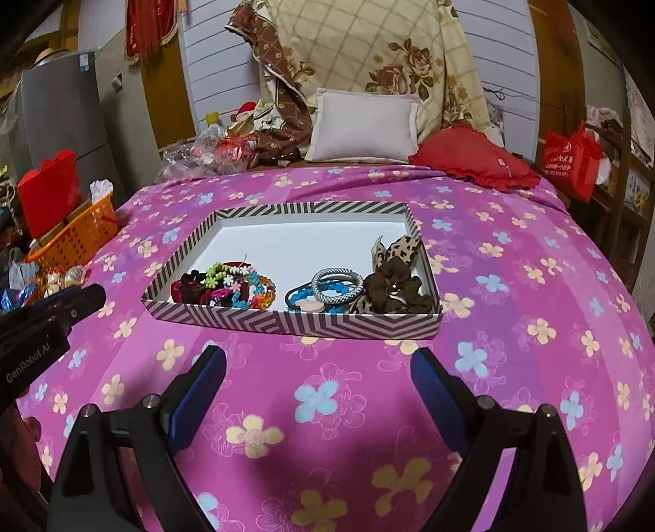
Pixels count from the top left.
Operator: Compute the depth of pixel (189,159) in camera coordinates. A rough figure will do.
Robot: 85 cm
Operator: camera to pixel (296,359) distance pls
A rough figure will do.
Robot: 22 cm
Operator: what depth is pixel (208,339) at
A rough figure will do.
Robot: 24 cm
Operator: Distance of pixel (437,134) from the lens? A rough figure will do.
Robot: 68 cm
